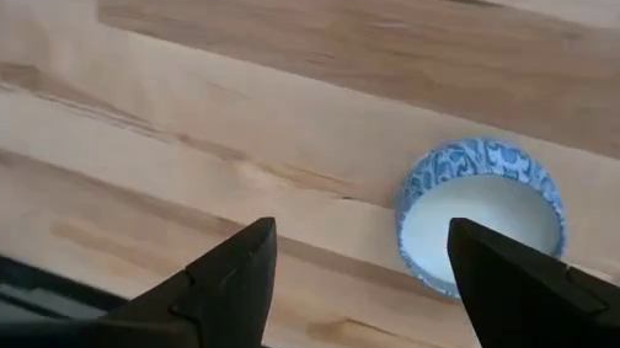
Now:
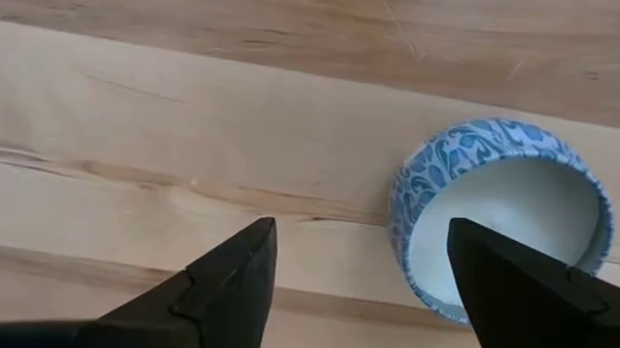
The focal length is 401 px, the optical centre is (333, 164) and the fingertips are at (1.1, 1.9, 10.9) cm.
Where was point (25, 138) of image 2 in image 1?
[146, 114]
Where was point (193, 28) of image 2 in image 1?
[268, 48]
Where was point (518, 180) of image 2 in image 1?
[486, 192]
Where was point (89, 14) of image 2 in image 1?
[196, 33]
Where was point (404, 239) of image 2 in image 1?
[399, 223]
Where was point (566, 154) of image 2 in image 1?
[531, 176]
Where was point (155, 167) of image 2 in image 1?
[232, 145]
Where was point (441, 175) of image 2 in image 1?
[429, 180]
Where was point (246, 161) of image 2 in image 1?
[296, 148]
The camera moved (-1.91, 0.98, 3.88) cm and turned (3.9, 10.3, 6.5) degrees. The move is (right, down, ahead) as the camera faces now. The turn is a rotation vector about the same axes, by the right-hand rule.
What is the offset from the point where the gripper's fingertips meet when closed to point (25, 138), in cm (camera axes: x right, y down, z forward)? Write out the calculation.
In image 1: (146, 114)
Lens distortion: small
Without the rotation = (146, 114) rotated by (-3.9, -10.3, -6.5) degrees = (47, 166)
Disparity in y = 166 - 138 = 28 px
Pixels from centre = 166 - 164 = 2 px
Depth = (focal length · move down - pixels from centre · move ahead) / disparity = (401 · 0.98 - 2 · 3.88) / 28 = (392.98 - 7.76) / 28 = 385.22 / 28 = 13.8 cm
Right of the camera ≈ -10.8 cm
Down from the camera ≈ -0.9 cm
Offset = (right, down, depth) - fingertips = (-10.8, -0.9, 13.8) - (1.1, 1.9, 10.9) = (-11.9, -2.8, 2.9) cm
Would the fingertips close on that exact spot? no
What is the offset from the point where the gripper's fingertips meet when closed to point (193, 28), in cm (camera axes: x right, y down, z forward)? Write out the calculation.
In image 1: (268, 48)
Lens distortion: small
Without the rotation = (268, 48) rotated by (-3.9, -10.3, -6.5) degrees = (181, 85)
Disparity in y = 85 - 28 = 57 px
Pixels from centre = 85 - 164 = -79 px
Depth = (focal length · move down - pixels from centre · move ahead) / disparity = (401 · 0.98 - (-79) · 3.88) / 57 = (392.98 - (-306.52)) / 57 = 699.5 / 57 = 12.3 cm
Right of the camera = (x - centre x) · depth / focal length = (193 - 333) · 12.3 / 401 = -4.3 cm
Down from the camera = (y - centre y) · depth / focal length = (28 - 164) · 12.3 / 401 = -4.2 cm
Offset = (right, down, depth) - fingertips = (-4.3, -4.2, 12.3) - (1.1, 1.9, 10.9) = (-5.4, -6.1, 1.4) cm
Would the fingertips close on that exact spot? no
